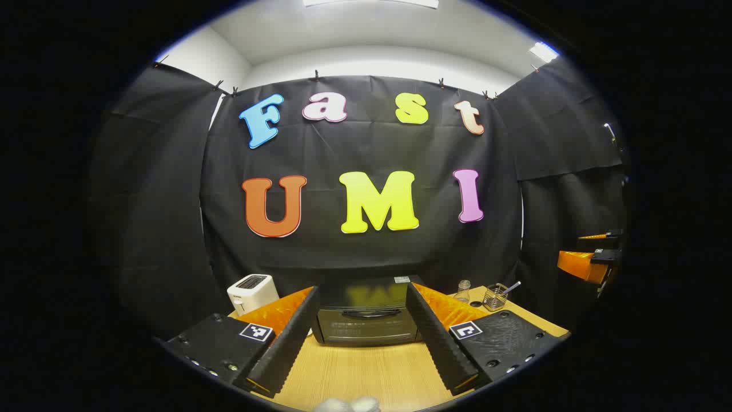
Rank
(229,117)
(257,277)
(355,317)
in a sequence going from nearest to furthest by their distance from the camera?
(355,317) < (257,277) < (229,117)

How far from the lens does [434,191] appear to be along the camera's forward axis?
78.2 centimetres

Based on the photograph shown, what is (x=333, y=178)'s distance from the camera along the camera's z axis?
2.507 ft

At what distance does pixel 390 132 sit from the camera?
2.606 feet

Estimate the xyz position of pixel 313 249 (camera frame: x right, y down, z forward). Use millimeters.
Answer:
(-211, 183, 719)

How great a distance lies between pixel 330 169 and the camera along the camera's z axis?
76.7cm

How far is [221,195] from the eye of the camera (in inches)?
25.66

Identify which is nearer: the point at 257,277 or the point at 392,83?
the point at 257,277

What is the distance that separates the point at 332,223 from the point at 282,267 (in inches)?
12.19

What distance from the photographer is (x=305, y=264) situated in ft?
2.306

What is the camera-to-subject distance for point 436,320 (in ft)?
0.262

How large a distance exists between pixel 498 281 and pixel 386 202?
2.730ft

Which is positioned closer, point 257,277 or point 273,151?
point 257,277

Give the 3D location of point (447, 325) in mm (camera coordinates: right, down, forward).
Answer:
(45, 71, 73)

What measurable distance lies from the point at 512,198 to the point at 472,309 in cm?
104.1

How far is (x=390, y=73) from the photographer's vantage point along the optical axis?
803 millimetres

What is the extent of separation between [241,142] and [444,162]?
100.9cm

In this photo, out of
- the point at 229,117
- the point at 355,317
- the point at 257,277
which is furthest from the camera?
the point at 229,117

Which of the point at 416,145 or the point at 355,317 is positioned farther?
the point at 416,145

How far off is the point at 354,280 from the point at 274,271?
0.390m

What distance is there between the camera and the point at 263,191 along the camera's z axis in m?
0.716

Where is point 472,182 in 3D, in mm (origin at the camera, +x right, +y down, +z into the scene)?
(528, -157, 769)

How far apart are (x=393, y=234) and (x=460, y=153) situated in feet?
1.896
